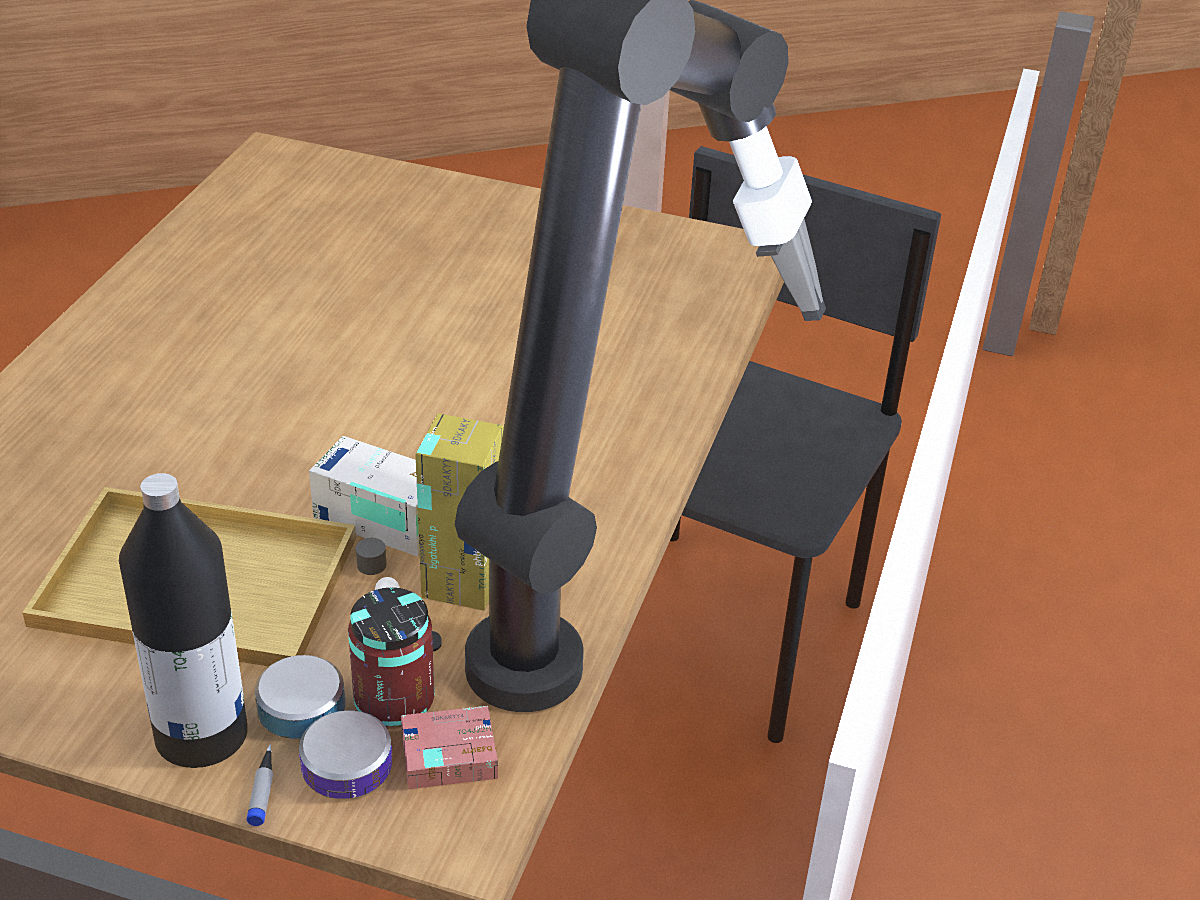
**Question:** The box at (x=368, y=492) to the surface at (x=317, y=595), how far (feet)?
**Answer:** 0.4

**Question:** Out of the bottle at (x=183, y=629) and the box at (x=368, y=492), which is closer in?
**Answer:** bottle

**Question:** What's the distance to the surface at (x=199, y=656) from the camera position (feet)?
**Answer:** 4.8

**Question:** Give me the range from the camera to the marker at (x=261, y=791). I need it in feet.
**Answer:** 4.9

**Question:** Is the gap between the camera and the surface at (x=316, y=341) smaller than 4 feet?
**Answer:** No.

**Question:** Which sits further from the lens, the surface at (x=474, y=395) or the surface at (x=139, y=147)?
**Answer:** surface at (x=139, y=147)

